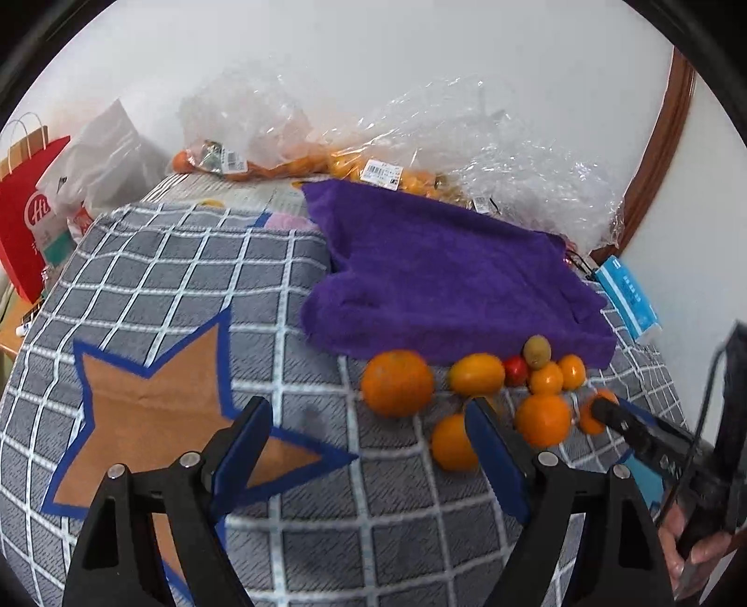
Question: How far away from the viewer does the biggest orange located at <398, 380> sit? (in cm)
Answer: 15.2 centimetres.

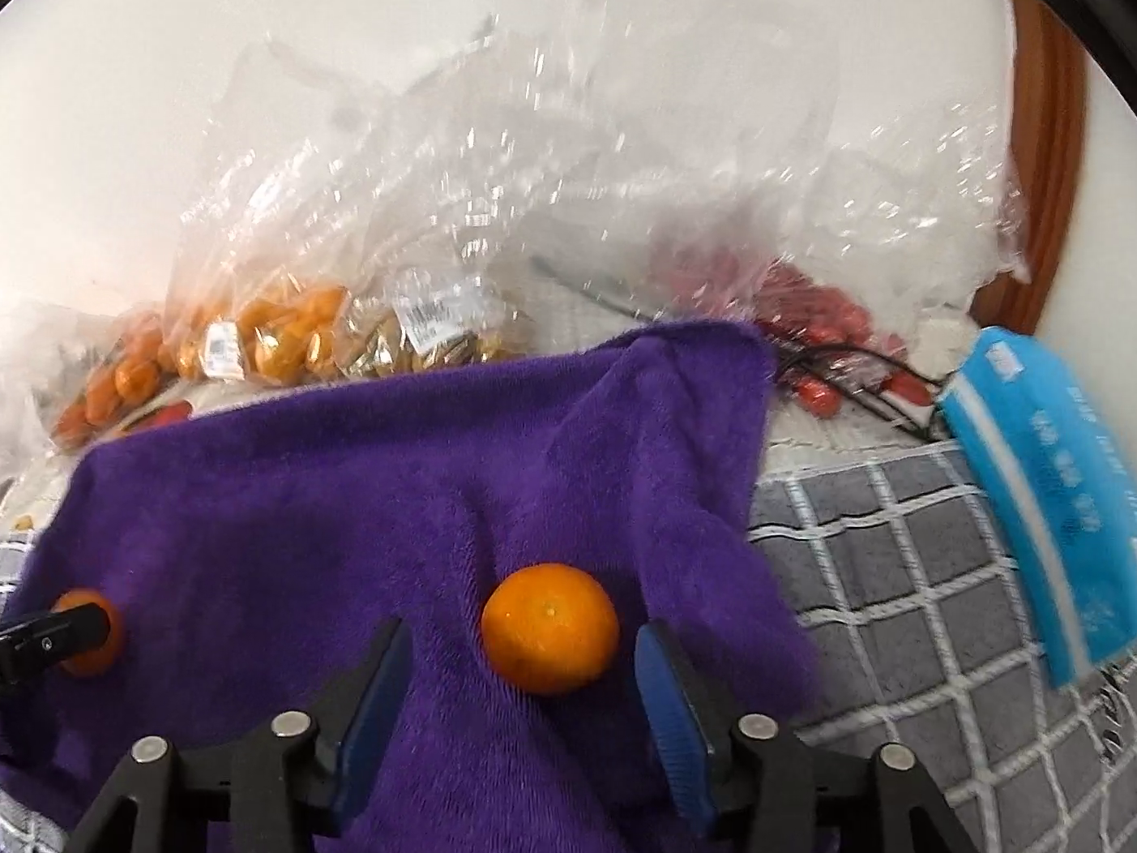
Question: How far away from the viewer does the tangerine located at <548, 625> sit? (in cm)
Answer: 13.6 centimetres.

